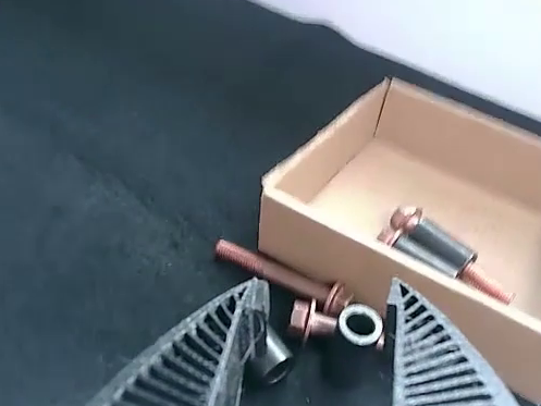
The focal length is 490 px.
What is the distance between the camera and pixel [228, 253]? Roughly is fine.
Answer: Approx. 10 in.
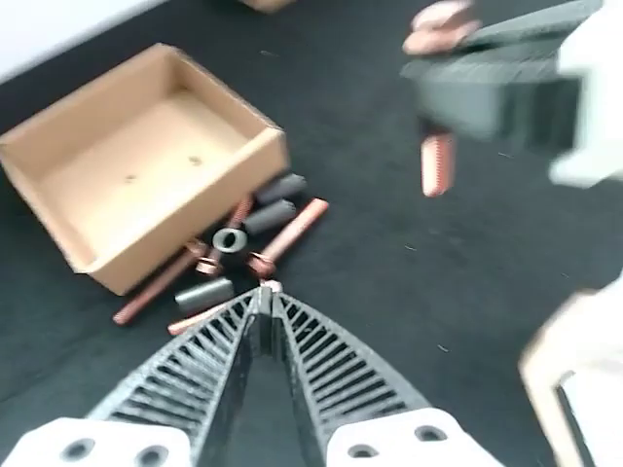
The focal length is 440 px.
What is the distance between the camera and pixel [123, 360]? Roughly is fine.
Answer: Approx. 11 in.
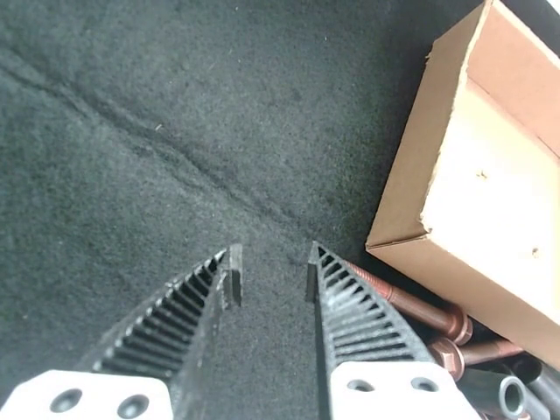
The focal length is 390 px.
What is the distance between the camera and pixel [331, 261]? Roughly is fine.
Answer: Approx. 5 in.
